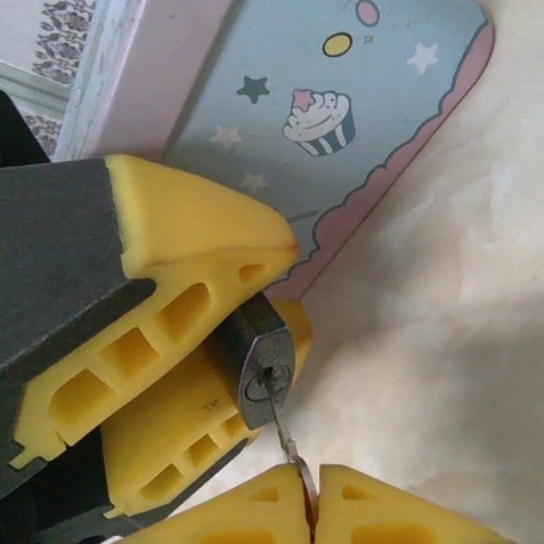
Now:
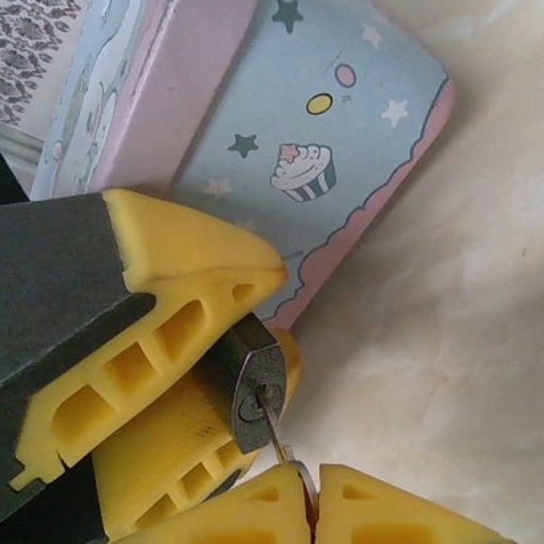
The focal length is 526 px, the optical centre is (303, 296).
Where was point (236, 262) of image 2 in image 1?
moved
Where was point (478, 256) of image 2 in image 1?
[510, 175]
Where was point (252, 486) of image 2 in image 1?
on the gripper
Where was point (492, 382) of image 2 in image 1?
[521, 332]
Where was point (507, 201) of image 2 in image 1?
out of view
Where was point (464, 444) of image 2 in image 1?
[485, 410]
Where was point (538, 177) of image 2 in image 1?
out of view
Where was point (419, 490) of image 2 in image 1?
[433, 462]
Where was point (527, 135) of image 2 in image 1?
out of view
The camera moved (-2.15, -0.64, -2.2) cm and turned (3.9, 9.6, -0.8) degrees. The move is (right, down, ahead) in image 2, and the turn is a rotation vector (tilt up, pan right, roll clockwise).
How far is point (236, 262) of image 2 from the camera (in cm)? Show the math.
Match in image 1: it moved, so can't triangulate
Estimated depth ≈ 11.0 cm
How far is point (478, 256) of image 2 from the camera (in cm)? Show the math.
Match in image 1: (510, 175)
Lens distortion: small
With the camera's turn undone = (510, 175) rotated by (-3.9, -9.6, 0.8) degrees = (413, 219)
Parallax in x = 413 - 478 = -65 px
Pixels from centre = 413 - 303 = 110 px
Depth = (focal length × move right - pixels from centre × move ahead) / parallax = (526 × (-2.15) - 110 × (-2.2)) / (-65) = (-1130.9 - (-242)) / (-65) = -888.9 / (-65) = 13.7 cm
